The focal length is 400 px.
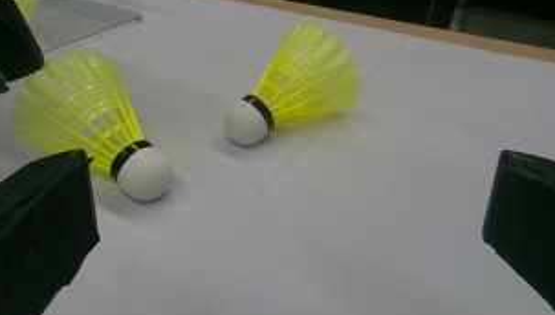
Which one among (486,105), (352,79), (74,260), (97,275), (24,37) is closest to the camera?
(74,260)

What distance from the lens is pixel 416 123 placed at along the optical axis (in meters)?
0.275

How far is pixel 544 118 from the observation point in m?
0.291

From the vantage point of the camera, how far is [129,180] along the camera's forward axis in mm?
187

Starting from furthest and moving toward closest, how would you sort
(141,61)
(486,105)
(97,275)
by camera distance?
(141,61)
(486,105)
(97,275)

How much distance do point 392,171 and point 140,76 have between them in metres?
0.205

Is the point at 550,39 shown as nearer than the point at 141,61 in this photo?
No

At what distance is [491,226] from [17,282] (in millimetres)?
91

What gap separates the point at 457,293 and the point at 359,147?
104 mm

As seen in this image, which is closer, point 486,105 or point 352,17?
point 486,105

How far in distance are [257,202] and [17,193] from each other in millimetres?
145

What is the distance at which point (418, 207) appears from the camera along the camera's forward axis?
20.9 centimetres

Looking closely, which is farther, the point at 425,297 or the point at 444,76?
the point at 444,76

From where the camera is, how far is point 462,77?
1.099 feet

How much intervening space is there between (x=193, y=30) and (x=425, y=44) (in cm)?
22.7

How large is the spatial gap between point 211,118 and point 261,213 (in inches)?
3.69

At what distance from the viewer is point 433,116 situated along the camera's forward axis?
28.3 centimetres

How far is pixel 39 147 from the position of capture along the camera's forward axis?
0.202 m

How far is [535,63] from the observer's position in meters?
0.365

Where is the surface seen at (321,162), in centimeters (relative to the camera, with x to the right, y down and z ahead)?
(2.5, 0.3, 23.4)

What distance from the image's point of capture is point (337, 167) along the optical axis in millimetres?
231

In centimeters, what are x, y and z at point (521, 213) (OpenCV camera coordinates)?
(4.8, 1.1, 8.1)

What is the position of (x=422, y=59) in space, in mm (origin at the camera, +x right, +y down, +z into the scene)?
(128, -87, 360)
